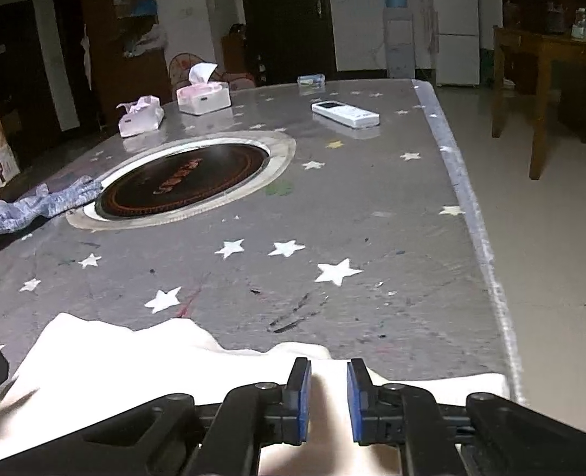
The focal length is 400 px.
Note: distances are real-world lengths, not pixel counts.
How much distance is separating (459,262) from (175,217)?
10.63 inches

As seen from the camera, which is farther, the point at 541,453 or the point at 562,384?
the point at 562,384

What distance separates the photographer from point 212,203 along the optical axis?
0.411 meters

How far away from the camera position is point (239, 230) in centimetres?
34.5

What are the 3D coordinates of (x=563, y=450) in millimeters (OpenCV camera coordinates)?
(48, 37, 52)

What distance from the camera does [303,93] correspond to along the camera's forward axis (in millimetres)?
849

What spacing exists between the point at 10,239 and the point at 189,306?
1.158 ft

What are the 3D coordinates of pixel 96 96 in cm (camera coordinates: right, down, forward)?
(-214.5, -156.4, 381.5)

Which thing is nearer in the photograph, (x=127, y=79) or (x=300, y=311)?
(x=300, y=311)

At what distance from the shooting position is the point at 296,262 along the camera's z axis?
0.291 meters

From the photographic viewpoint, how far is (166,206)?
0.428m

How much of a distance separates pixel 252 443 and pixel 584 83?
3244 mm

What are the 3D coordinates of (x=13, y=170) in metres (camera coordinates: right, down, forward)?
(-1.629, -0.423, 1.901)

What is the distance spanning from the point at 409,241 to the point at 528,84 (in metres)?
4.140

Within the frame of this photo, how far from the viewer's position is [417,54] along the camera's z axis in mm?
4187

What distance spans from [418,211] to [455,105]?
11.496ft

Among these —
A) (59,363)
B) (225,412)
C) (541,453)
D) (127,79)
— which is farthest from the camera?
(127,79)

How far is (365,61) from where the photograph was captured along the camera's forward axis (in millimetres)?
4414

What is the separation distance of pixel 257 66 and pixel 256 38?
35.6 centimetres

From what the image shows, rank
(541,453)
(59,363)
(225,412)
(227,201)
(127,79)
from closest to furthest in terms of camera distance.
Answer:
(541,453)
(225,412)
(59,363)
(227,201)
(127,79)

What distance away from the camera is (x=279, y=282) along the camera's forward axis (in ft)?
0.893

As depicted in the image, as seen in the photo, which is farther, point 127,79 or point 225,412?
point 127,79

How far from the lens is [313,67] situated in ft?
15.051
